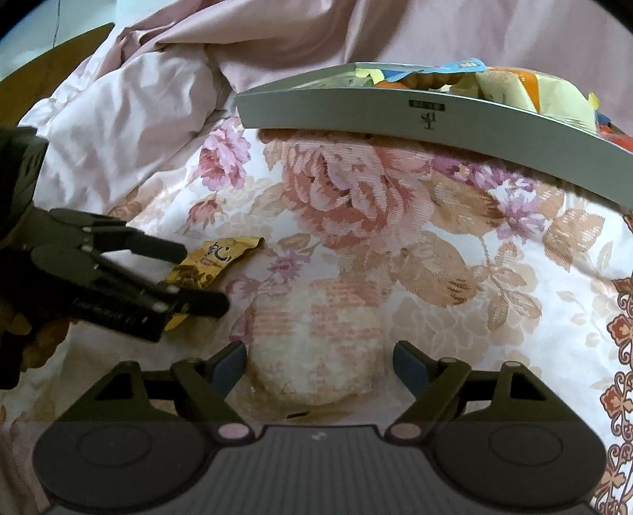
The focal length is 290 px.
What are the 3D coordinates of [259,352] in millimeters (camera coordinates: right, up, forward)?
(-27, -35, 127)

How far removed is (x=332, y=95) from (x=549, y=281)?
0.655 feet

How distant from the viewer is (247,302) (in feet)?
0.654

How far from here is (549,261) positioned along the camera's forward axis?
6.28 inches

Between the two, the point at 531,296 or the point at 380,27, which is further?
the point at 380,27

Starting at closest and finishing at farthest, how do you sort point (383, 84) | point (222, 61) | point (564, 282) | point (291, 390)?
point (291, 390) → point (564, 282) → point (383, 84) → point (222, 61)

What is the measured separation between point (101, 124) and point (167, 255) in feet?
0.698

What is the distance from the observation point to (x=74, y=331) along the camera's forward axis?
0.637 ft

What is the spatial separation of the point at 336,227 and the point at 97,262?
0.559ft

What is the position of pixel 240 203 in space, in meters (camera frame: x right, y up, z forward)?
(-0.080, 0.071, 0.282)

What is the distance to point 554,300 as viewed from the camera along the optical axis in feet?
0.483

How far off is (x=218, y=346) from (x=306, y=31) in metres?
0.421

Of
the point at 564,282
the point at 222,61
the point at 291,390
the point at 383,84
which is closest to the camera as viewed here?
the point at 291,390

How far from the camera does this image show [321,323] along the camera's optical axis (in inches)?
5.22

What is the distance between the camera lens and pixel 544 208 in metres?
0.145

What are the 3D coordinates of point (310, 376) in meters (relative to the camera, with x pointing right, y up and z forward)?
(-0.004, -0.044, 0.120)

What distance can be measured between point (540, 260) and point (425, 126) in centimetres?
12.1

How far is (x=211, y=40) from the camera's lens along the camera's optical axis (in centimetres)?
28.5

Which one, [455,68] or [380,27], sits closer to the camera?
[455,68]

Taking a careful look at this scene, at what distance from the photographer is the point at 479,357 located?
0.142 meters

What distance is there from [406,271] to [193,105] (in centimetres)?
37.5

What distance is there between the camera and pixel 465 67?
165 mm
